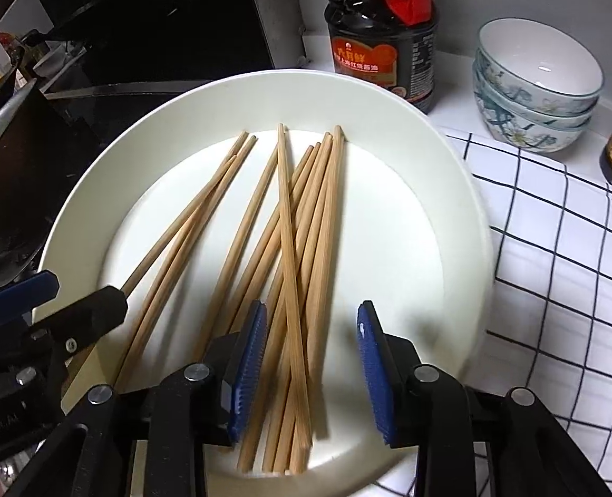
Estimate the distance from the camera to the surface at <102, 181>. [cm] about 23 centimetres
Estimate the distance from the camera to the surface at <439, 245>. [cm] about 19 centimetres
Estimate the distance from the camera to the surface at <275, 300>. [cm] about 19 centimetres
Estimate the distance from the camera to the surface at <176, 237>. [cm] about 23 centimetres
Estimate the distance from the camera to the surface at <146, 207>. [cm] about 26 centimetres
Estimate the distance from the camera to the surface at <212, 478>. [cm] about 15 centimetres
